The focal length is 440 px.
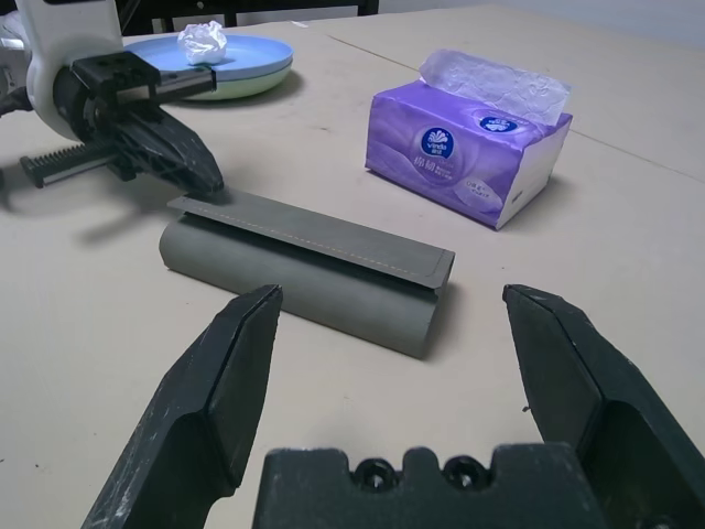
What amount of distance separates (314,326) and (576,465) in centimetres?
16.9

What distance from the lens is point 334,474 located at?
0.060m

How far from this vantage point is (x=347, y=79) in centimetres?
54.8

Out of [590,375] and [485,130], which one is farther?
[485,130]

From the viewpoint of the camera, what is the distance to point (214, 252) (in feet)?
0.765

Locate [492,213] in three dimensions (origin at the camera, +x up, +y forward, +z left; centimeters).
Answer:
(3.6, 29.4, -9.8)

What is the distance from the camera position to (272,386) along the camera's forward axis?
0.194m

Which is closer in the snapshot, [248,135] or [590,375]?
[590,375]

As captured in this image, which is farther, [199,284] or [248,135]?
[248,135]

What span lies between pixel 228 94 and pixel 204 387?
1.386 feet

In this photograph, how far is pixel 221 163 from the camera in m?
0.353

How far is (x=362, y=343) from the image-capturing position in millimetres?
216

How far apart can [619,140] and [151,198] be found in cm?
45.5

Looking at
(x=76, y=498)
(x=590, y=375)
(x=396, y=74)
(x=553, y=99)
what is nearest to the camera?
(x=590, y=375)

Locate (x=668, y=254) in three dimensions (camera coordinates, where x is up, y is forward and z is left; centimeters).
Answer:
(0.8, 29.4, -21.8)

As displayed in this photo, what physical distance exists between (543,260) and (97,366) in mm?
259

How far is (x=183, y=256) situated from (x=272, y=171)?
0.439 feet

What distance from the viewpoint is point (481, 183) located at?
28.9cm

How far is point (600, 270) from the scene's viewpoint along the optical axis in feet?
0.903

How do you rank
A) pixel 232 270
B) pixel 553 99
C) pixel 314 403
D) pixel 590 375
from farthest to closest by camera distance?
pixel 553 99 → pixel 232 270 → pixel 314 403 → pixel 590 375

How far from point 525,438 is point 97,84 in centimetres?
26.8

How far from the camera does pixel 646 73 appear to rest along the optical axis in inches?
26.63

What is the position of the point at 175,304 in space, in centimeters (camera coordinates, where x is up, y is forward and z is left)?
(-2.0, 22.8, 9.1)
